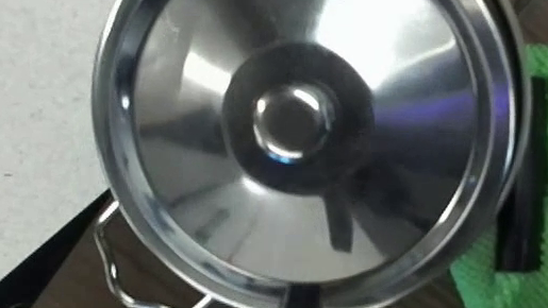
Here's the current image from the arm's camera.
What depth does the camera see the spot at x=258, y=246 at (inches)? 7.4 inches.
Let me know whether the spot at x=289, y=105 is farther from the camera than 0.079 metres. Yes.
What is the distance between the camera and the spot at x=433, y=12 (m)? 0.169 metres.
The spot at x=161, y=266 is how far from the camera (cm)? 23.3 centimetres.
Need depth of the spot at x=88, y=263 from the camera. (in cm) 23.9 centimetres.
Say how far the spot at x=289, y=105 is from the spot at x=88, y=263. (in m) 0.095 metres.
